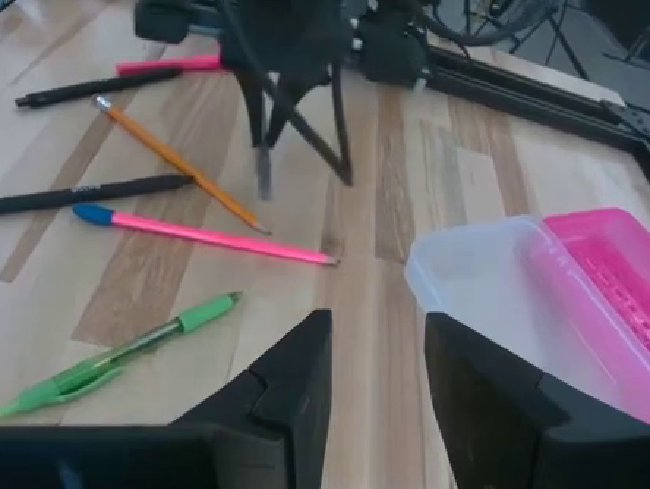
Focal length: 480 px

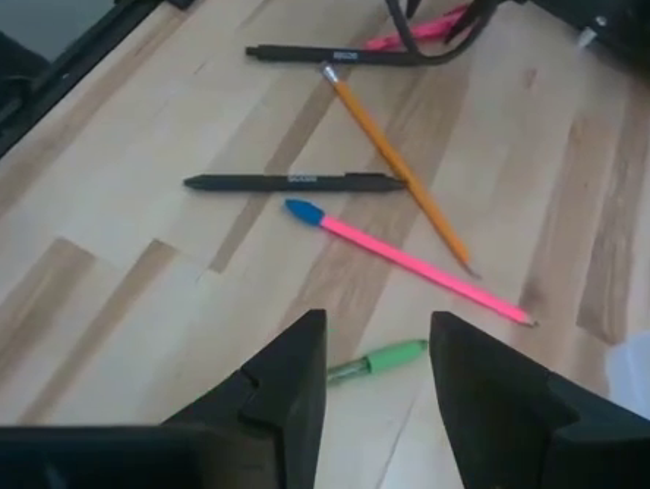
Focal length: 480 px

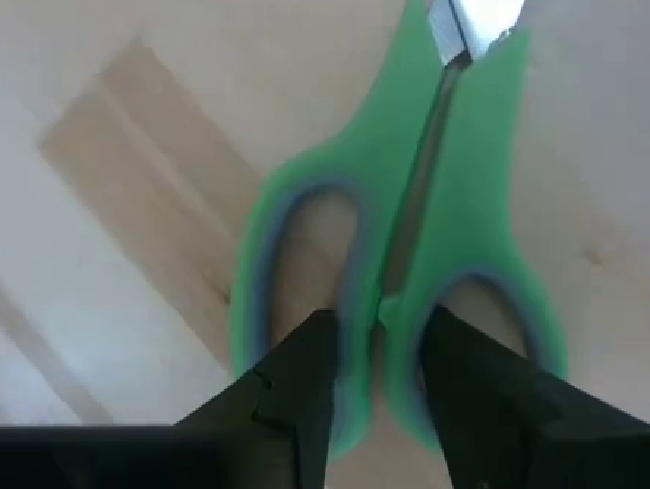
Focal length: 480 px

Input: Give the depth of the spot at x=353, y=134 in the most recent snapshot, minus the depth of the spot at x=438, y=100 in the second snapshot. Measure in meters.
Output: -0.282 meters
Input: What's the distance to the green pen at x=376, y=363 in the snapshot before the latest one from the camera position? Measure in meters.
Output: 0.270 meters
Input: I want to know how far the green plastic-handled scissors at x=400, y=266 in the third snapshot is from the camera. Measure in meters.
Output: 0.090 meters
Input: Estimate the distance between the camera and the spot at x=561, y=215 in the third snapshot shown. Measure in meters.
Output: 0.087 meters
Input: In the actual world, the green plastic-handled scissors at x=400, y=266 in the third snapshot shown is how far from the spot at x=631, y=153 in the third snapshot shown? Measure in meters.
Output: 0.046 meters
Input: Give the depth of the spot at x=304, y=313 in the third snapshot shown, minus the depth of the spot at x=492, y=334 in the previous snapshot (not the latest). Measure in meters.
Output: -0.209 meters
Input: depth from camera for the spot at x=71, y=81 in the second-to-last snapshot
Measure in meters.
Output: 0.303 meters
